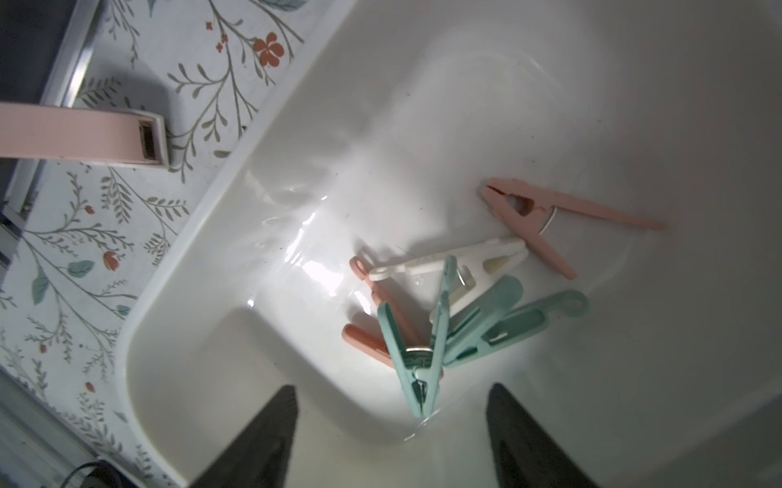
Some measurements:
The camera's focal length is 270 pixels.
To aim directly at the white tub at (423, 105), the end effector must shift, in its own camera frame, up.
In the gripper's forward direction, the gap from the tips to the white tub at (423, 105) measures 0.08 m.
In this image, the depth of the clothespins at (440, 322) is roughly 0.13 m.
